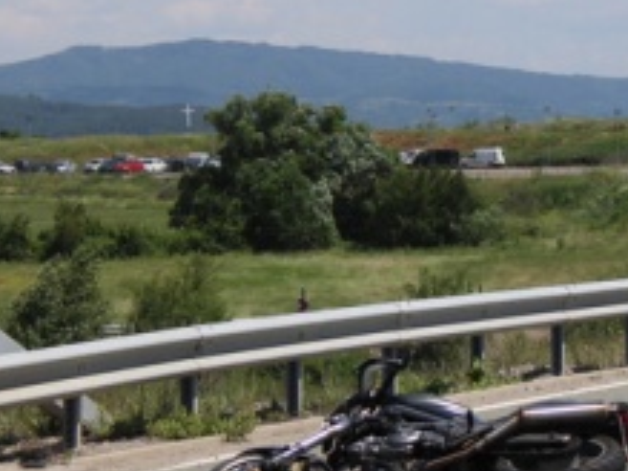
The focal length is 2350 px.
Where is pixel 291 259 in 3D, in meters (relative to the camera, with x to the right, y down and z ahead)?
(-0.61, 0.65, 63.42)

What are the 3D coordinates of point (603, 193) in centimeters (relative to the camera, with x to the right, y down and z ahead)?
(972, -140, 7855)

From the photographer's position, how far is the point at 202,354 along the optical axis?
16030 mm

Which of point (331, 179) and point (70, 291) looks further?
point (331, 179)

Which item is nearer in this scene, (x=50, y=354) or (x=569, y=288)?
(x=50, y=354)

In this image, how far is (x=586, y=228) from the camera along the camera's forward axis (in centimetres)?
7128

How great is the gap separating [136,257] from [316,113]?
12.4 metres

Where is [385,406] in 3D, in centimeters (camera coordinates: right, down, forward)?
(37, 88, 1208)

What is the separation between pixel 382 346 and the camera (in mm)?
17783

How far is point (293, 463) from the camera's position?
40.0 ft

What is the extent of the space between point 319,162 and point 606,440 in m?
60.5

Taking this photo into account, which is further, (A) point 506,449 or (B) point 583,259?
(B) point 583,259

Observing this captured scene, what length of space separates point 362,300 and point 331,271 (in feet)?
39.2

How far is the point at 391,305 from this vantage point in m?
18.0

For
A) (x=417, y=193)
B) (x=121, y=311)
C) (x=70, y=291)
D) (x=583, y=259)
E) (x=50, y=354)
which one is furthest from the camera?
(x=417, y=193)

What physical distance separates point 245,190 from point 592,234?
1047 cm

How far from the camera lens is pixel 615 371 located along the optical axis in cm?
1988

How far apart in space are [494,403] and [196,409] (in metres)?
2.37

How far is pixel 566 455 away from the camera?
38.4 ft

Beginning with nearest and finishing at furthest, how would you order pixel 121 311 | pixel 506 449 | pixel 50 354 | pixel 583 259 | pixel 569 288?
pixel 506 449 → pixel 50 354 → pixel 569 288 → pixel 121 311 → pixel 583 259

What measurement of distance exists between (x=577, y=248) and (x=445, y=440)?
4978 cm

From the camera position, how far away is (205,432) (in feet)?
51.7

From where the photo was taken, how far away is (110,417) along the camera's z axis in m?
16.3
